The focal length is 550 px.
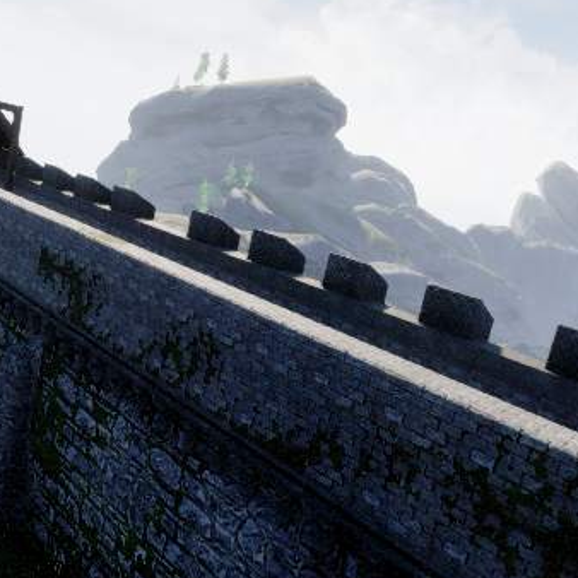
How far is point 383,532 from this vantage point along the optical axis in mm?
8885

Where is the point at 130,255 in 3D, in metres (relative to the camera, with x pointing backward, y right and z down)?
(-13.56, -3.93, -0.83)

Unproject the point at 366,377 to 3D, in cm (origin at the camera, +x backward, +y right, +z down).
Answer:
(-914, 129, 147)

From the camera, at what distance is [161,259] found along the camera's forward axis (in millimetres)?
13923

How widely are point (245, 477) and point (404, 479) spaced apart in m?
4.00

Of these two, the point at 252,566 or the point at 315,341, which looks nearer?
the point at 315,341

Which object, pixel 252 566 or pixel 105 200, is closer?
pixel 252 566

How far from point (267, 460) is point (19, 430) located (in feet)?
37.1

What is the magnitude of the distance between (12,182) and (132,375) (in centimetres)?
1804

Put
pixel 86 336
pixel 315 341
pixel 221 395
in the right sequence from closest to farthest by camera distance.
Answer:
pixel 315 341 < pixel 221 395 < pixel 86 336

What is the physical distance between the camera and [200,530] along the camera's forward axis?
41.2 feet

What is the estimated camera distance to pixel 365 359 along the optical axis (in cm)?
921

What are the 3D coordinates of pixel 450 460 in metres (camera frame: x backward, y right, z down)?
(-8.21, 2.40, 2.56)

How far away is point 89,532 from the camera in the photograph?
51.1 ft

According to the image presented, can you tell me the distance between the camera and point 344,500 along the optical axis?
30.9 feet

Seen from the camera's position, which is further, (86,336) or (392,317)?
(86,336)

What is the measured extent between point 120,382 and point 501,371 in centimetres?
937

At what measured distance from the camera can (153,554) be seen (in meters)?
13.7

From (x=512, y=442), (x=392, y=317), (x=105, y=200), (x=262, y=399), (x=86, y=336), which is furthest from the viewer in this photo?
(x=105, y=200)

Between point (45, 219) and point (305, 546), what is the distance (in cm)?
1183

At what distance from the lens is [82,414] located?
1586cm

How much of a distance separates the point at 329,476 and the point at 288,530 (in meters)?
2.08

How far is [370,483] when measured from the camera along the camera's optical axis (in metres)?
9.10
